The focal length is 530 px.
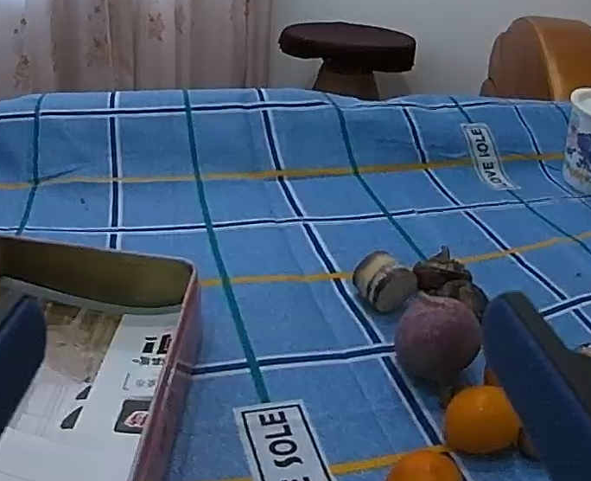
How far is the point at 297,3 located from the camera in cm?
254.0

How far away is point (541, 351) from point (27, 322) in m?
0.103

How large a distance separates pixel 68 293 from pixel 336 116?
1.076 ft

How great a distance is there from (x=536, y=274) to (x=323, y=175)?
0.228 metres

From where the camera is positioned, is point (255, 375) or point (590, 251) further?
point (590, 251)

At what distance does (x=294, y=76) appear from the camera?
8.581 feet

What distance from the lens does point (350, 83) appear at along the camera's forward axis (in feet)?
7.207

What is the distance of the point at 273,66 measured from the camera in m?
2.627

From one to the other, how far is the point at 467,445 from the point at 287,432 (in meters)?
0.091

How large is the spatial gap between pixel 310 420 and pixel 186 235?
0.650ft

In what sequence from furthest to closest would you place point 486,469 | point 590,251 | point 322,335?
point 590,251 > point 322,335 > point 486,469

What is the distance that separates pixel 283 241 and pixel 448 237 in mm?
141

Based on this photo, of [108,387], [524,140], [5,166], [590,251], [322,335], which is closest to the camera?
[108,387]

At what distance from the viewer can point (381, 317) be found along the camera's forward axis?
34.6cm

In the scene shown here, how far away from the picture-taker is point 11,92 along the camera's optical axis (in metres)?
1.169

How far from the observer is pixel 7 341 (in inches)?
3.61

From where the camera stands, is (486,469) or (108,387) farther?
(108,387)

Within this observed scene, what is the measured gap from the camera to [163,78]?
5.940 ft

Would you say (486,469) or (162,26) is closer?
(486,469)

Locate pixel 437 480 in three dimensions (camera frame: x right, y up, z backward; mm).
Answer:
(62, -107, -209)

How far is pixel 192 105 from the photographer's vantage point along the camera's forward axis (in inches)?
20.28

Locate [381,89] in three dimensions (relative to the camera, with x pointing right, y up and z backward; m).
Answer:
(0.428, 0.727, -2.488)

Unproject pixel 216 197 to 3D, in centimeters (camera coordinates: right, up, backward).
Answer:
(-7.1, 3.8, -46.9)
